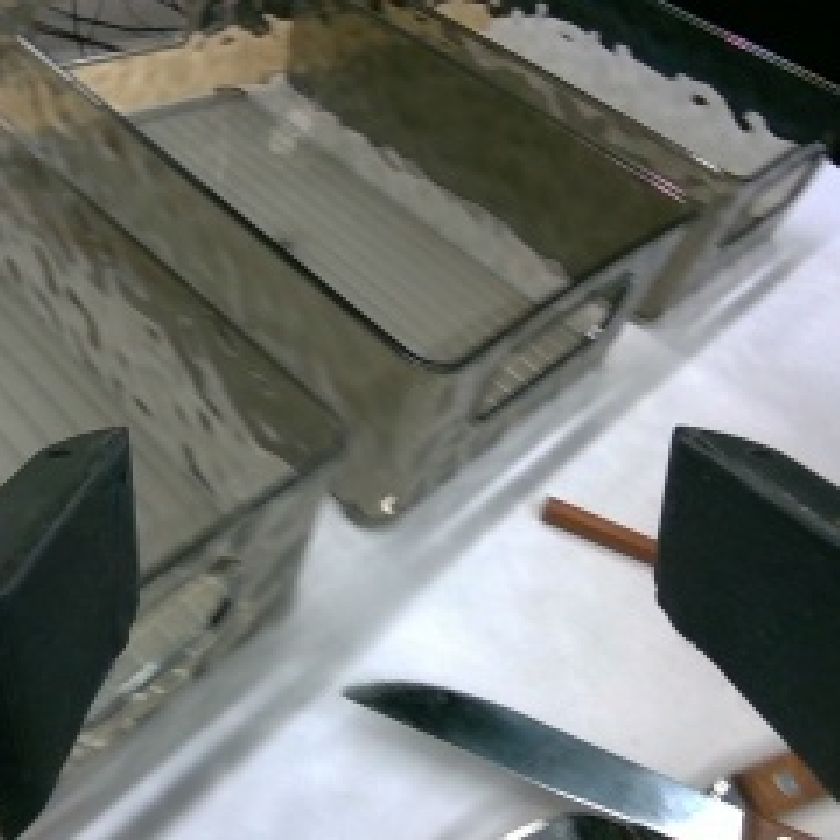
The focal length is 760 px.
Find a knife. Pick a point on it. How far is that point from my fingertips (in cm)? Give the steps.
Where the fingertips would meet: pixel (400, 471), depth: about 11.4 cm
Knife: pixel (561, 761), depth: about 19.4 cm
Ahead = object depth - fingertip depth = 19.4 - 11.4 = 8.0 cm
Right of the fingertips: about 4.8 cm
Down from the fingertips: about 8.0 cm
Total distance = sqrt(ahead^2 + right^2 + down^2) = sqrt(8.0^2 + 4.8^2 + 8.0^2) = 12.3 cm
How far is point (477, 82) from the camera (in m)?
0.316
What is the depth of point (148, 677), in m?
0.171
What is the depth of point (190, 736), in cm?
19.5
